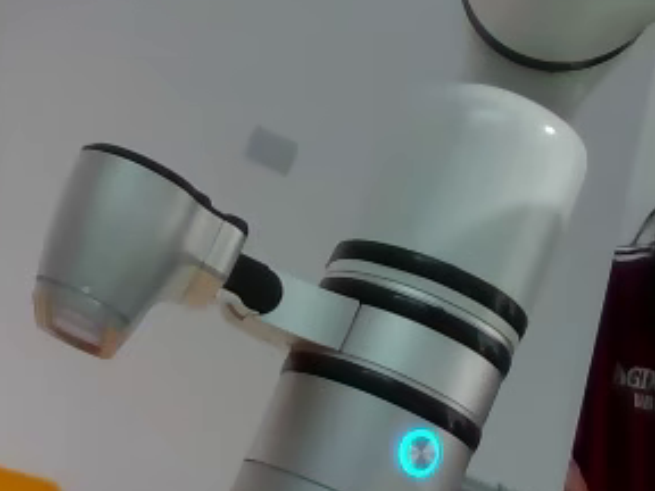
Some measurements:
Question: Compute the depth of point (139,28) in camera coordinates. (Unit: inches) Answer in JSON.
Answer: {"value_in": 31.7}

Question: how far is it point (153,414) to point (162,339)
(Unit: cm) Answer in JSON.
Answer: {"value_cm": 4.5}

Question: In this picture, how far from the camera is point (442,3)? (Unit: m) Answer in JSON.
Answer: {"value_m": 0.779}

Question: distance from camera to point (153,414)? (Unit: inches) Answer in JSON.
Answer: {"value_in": 31.8}

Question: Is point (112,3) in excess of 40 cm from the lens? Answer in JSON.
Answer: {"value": true}

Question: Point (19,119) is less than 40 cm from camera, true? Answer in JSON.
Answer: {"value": false}

